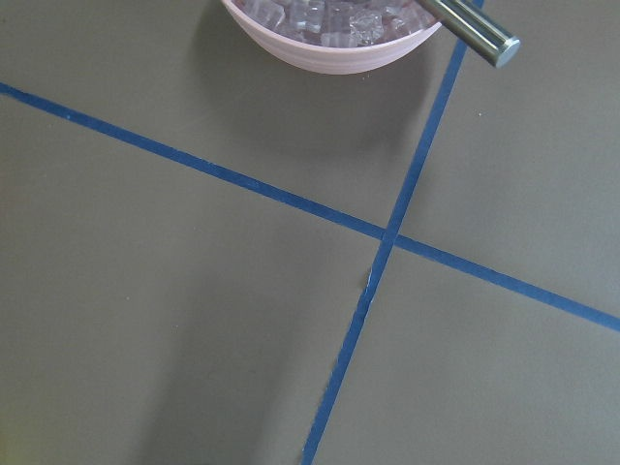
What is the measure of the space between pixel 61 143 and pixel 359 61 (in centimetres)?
25.9

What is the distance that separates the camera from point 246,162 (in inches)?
14.80

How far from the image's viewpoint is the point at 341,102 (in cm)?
38.2

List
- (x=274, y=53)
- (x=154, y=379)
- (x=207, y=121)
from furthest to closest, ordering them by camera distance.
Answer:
(x=207, y=121), (x=154, y=379), (x=274, y=53)

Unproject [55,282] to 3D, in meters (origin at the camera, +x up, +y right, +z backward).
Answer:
(-0.042, -0.208, -0.365)

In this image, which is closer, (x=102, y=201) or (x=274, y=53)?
(x=274, y=53)

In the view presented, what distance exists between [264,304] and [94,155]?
0.191 m

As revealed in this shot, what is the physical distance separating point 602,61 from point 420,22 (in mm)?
185

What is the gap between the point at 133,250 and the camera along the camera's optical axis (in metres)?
0.368

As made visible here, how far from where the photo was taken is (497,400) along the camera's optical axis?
35.2cm

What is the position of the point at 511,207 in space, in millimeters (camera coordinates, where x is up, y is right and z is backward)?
(19, 165, -370)

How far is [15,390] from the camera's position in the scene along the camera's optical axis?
355 mm

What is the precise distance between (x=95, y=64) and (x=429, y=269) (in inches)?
13.15

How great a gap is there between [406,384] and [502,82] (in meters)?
0.265

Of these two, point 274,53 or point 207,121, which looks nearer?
point 274,53

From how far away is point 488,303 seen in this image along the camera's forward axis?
14.21 inches

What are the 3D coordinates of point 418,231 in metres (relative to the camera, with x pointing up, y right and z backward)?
(0.000, 0.088, -0.368)

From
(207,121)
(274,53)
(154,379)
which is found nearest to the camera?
(274,53)

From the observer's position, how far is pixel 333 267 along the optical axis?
36.5cm

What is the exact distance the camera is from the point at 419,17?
1.049 ft

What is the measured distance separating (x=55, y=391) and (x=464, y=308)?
333 millimetres

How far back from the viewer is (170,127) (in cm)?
38.0
